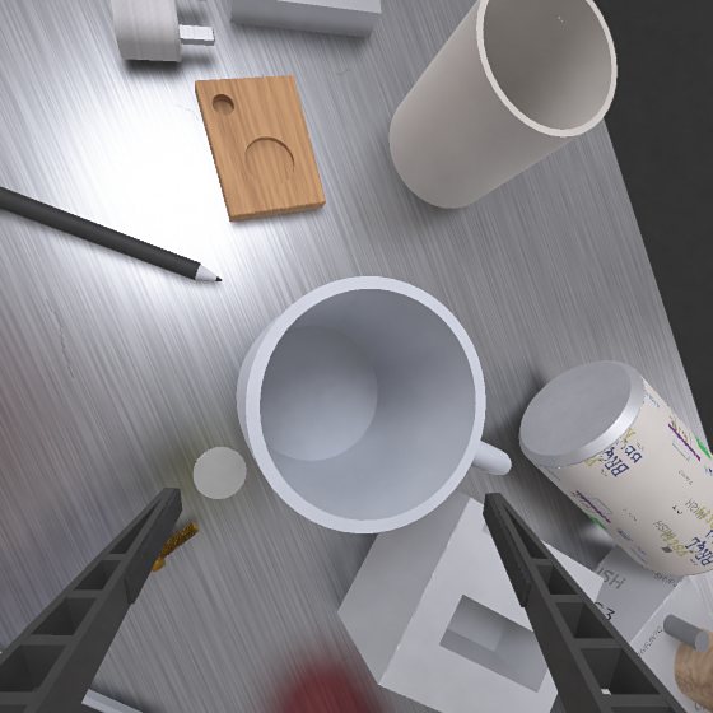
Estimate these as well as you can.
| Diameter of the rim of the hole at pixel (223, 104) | 1 cm |
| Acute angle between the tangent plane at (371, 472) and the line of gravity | 3 deg |
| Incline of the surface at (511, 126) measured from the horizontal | 90 deg |
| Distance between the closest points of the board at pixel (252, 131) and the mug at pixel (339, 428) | 6 cm |
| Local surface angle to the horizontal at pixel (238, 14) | 90 deg |
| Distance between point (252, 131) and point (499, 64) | 14 cm |
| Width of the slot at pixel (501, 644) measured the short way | 2 cm |
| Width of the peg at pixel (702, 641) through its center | 1 cm |
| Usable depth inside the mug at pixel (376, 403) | 9 cm |
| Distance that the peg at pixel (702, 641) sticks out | 2 cm |
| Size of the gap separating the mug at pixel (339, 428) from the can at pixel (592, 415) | 4 cm |
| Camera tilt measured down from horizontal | 71 deg |
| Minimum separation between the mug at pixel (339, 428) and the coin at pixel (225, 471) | 1 cm |
